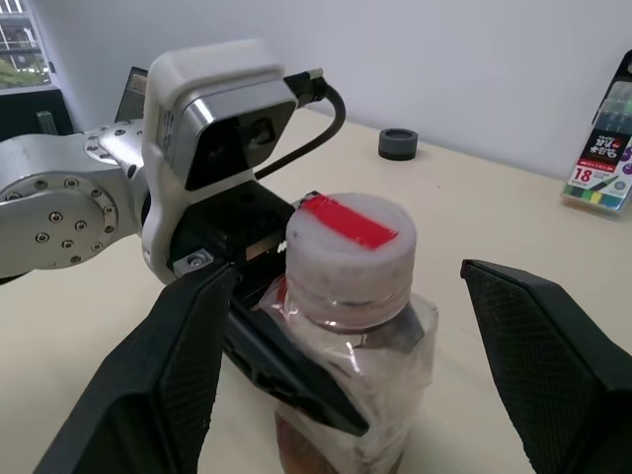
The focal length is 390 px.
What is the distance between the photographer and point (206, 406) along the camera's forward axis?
0.076 meters

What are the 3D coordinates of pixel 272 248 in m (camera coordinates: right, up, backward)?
(-0.017, -0.004, -0.171)

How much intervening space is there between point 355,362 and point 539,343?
0.213ft

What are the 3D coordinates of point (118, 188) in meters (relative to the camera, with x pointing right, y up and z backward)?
(-0.103, 0.027, -0.208)

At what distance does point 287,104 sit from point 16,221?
14.7cm

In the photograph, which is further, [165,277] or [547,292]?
[165,277]

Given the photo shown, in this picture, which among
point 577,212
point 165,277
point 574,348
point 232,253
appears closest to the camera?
point 574,348

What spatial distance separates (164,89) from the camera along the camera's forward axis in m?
0.126

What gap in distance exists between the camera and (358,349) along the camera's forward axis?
12.7 centimetres

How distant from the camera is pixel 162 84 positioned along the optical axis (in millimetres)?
126

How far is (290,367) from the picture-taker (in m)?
0.128

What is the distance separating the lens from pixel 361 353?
0.127m

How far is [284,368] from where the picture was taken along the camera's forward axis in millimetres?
128

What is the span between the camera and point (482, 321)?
9.6 centimetres

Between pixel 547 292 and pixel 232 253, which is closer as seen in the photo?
pixel 547 292

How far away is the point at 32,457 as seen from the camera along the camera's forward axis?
23.8 centimetres

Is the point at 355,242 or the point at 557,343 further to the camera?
the point at 355,242

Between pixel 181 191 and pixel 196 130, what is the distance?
0.045m

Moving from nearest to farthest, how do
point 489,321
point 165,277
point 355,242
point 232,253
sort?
point 489,321, point 355,242, point 232,253, point 165,277

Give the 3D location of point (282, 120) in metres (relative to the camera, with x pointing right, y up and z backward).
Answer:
(-0.011, 0.046, -0.151)

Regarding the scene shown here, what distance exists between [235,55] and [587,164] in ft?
1.770

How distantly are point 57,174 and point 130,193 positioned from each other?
35mm

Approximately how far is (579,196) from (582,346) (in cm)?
54.9
